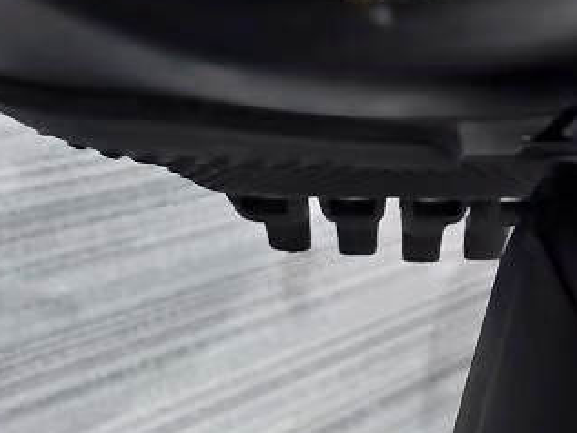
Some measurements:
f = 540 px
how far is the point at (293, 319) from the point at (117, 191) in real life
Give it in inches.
8.8 inches.

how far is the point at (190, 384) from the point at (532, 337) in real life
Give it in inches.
22.5 inches.

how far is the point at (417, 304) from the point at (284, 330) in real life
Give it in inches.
6.9 inches.

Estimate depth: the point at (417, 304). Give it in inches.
26.2 inches.

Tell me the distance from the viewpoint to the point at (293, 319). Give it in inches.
24.5 inches.

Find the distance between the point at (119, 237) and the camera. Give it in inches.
23.3 inches.

